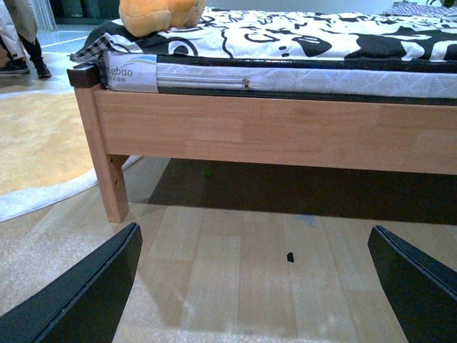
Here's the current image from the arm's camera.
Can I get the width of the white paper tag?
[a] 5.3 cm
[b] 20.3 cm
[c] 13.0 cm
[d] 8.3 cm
[d]

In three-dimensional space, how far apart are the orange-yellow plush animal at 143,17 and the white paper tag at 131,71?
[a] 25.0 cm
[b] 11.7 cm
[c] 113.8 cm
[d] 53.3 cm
[b]

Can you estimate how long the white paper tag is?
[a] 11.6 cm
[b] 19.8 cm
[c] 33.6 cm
[a]

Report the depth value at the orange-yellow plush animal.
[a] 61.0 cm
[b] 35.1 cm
[a]

